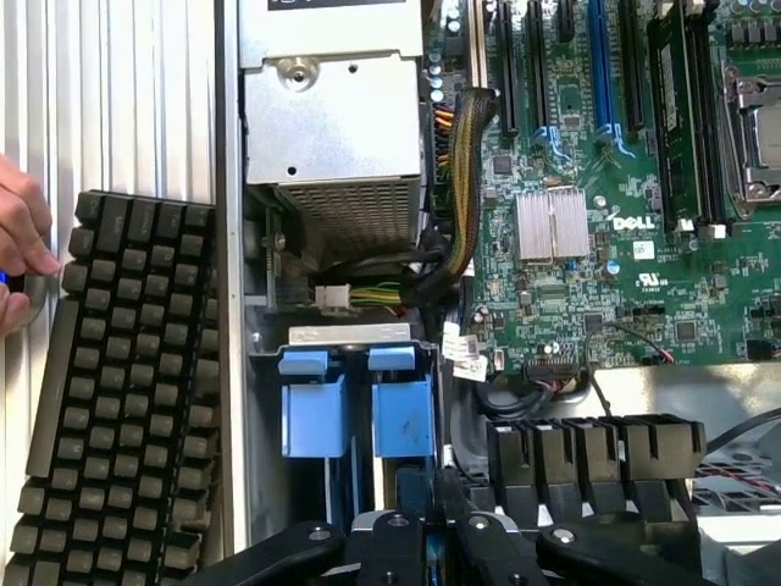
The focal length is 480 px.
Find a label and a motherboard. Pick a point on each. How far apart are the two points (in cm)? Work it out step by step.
Label: at (472, 369), depth ~ 25.4 cm
Motherboard: at (632, 141), depth ~ 31.8 cm
Gap in the image plane ~ 18.5 cm
Depth gap = 31.8 - 25.4 = 6.4 cm
Straight-line distance = sqrt(gap in the image plane**2 + depth gap**2) = sqrt(18.5**2 + 6.4**2) = 19.6 cm
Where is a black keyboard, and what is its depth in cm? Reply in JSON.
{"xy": [115, 497], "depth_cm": 30.2}
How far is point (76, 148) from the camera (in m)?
0.358
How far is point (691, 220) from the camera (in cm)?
29.3
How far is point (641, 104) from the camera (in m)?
0.312
